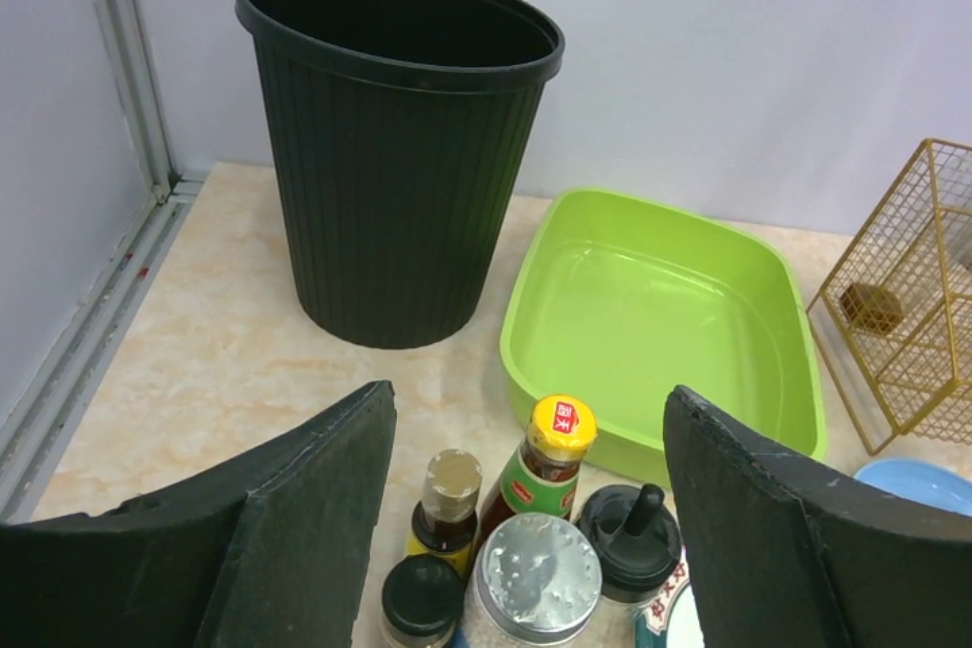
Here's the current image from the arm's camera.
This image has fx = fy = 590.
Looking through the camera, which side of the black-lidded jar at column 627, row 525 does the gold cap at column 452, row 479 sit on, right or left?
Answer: Left
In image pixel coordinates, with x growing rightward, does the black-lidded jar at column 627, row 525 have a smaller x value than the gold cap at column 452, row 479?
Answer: No
